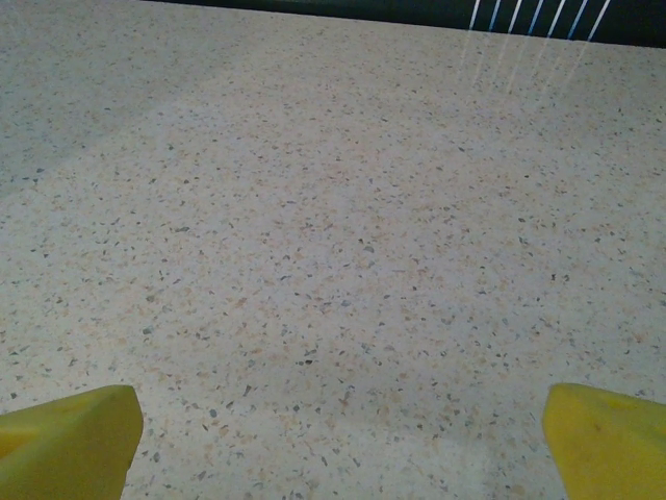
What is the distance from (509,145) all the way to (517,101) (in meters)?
0.059

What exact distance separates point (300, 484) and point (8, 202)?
0.224m

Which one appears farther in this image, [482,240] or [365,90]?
[365,90]

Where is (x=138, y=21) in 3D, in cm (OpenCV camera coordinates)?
(-18.4, -21.9, 38.0)

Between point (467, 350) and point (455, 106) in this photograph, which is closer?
point (467, 350)

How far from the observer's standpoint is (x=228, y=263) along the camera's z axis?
20.8cm

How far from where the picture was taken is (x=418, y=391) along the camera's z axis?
16.9 cm

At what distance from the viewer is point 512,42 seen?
1.212 feet

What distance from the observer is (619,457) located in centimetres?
7.0

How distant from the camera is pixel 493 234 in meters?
0.224

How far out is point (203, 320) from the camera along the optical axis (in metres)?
0.188

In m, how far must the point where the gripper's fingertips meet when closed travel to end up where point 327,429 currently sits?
0.075

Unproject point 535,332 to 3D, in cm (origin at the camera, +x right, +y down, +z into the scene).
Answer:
(9.3, 3.6, 18.7)

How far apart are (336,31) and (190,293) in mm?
294

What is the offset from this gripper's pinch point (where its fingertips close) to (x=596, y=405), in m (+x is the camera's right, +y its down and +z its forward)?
(0.049, -0.006, -0.016)

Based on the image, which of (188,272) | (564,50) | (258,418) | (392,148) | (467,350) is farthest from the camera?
(564,50)

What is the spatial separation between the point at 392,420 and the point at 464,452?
29 mm

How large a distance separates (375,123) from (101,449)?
0.254 metres

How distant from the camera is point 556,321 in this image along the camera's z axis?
0.628ft

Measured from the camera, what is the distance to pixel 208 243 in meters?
0.216

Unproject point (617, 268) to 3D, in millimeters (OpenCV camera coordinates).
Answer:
(149, 7, 212)

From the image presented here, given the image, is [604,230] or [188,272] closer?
[188,272]

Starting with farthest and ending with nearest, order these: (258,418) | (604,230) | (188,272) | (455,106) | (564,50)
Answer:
(564,50)
(455,106)
(604,230)
(188,272)
(258,418)

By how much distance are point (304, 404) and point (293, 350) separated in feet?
0.080

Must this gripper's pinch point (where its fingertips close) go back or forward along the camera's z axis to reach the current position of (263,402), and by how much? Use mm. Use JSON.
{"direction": "forward", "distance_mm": 72}

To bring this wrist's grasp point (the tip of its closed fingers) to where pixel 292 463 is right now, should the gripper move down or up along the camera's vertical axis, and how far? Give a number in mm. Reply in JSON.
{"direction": "down", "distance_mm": 44}

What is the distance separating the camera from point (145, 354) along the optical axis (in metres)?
0.177
